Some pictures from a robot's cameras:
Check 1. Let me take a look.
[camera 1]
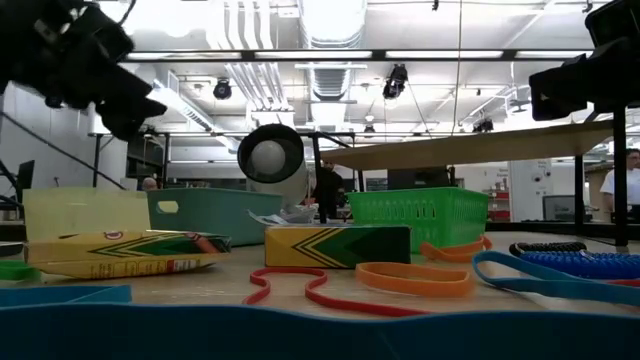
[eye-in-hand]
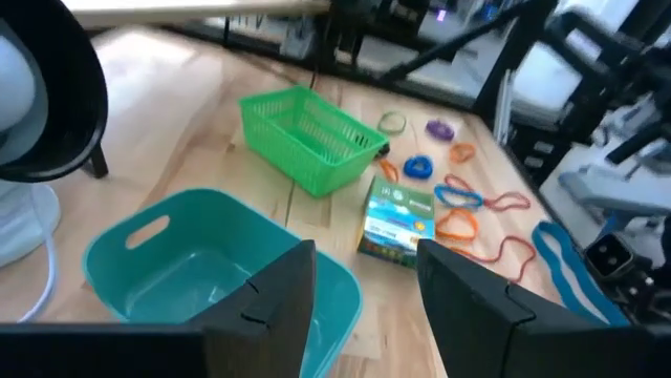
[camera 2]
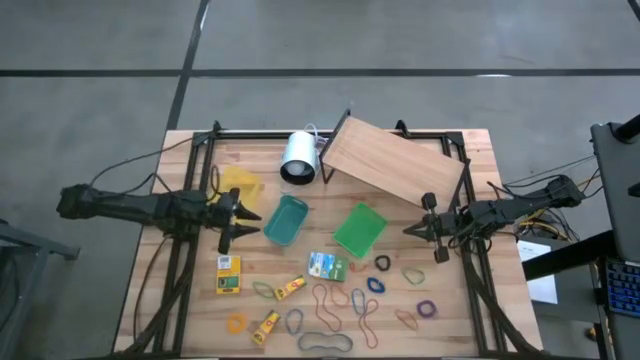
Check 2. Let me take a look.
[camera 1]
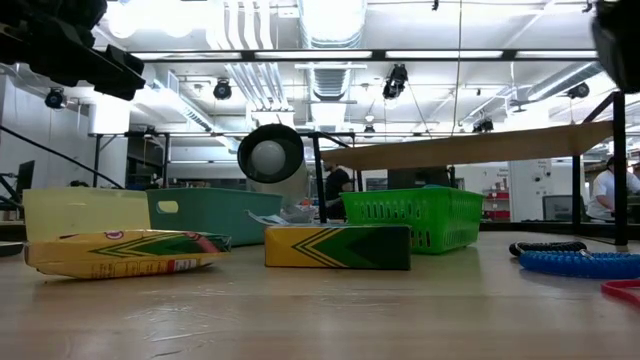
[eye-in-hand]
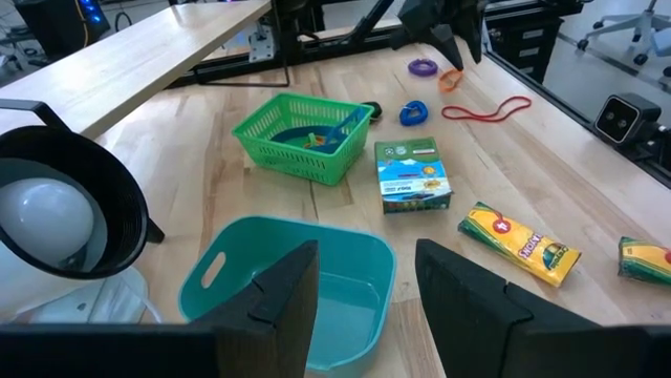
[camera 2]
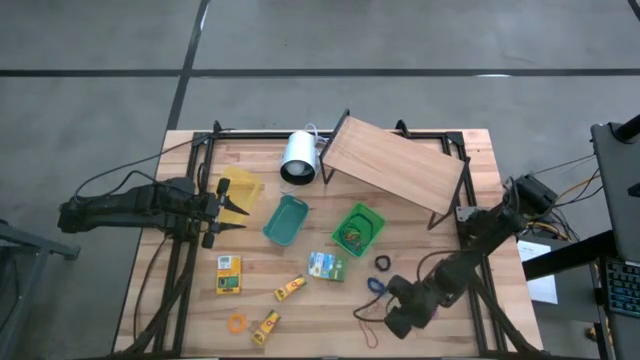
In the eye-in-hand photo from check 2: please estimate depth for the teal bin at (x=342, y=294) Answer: 299 millimeters.
